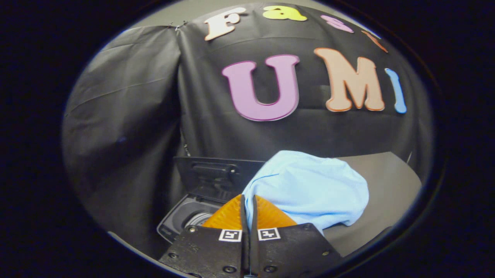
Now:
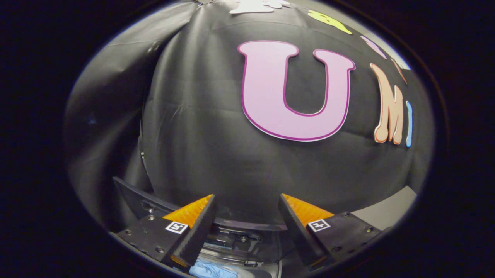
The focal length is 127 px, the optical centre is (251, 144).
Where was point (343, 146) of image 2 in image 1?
[304, 118]
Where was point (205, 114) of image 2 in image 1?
[218, 116]
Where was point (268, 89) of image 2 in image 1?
[245, 95]
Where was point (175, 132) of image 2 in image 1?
[204, 129]
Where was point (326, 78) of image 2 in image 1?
[277, 78]
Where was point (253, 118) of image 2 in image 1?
[243, 113]
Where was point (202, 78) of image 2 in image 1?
[209, 96]
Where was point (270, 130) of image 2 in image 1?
[253, 117]
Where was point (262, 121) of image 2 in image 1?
[247, 114]
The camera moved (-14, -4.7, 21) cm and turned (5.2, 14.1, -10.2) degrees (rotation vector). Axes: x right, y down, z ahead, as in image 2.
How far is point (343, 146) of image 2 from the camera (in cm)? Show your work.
Match in image 1: (304, 118)
Lens distortion: too large to triangulate
Estimated depth ~ 26.6 cm
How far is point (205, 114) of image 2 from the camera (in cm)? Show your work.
Match in image 1: (218, 116)
Lens distortion: too large to triangulate
Estimated depth ~ 29.0 cm
